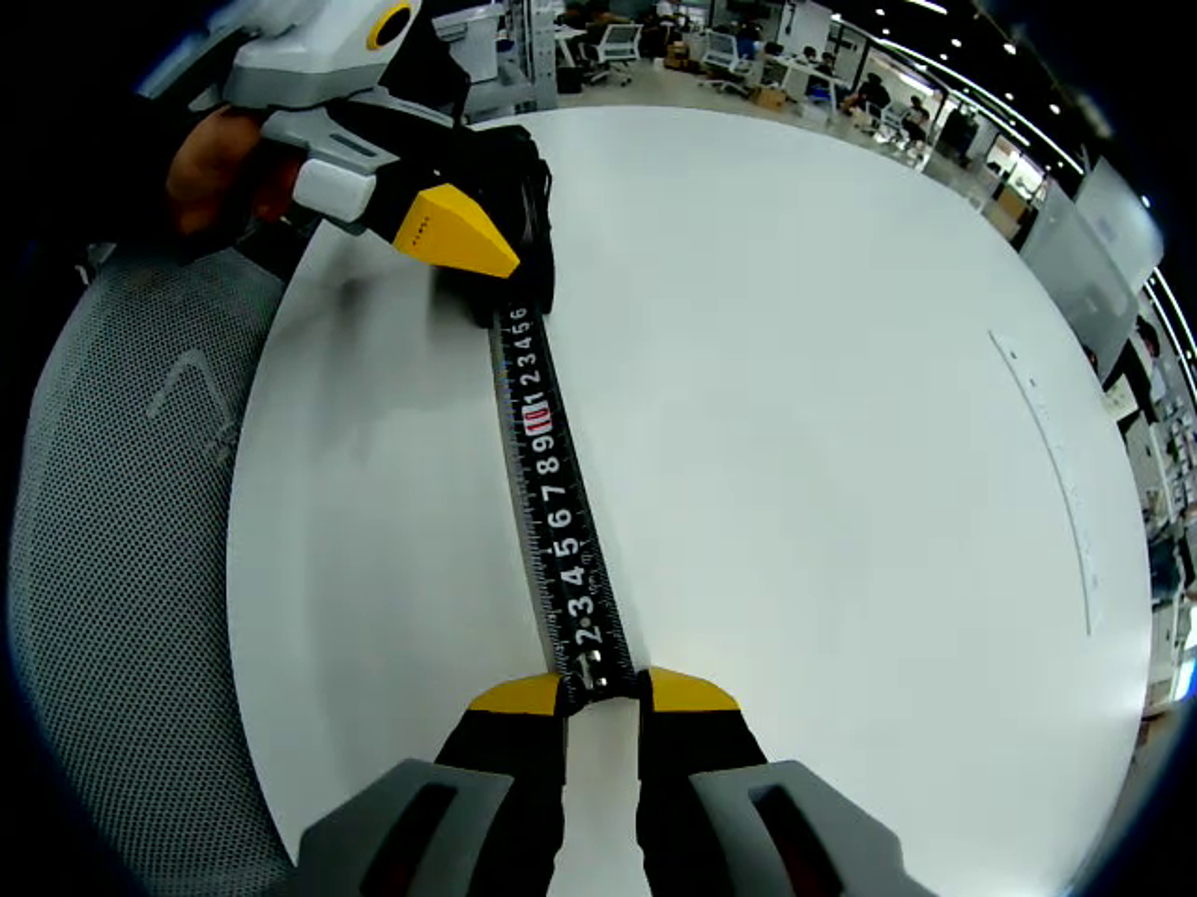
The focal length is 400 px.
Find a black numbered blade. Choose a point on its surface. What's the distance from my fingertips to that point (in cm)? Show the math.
Where the fingertips would meet: pixel (614, 656), depth: about 12.5 cm
Black numbered blade: pixel (567, 570), depth: about 11.8 cm
Forward = object depth - fingertip depth = 11.8 - 12.5 = -0.7 cm
Right of the fingertips: about -1.5 cm
Down from the fingertips: about -3.3 cm
Distance = sqrt(forward^2 + right^2 + down^2) = sqrt((-0.7)^2 + (-1.5)^2 + (-3.3)^2) = 3.7 cm
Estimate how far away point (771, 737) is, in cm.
11.8
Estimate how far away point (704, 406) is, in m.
0.17
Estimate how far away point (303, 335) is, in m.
0.19
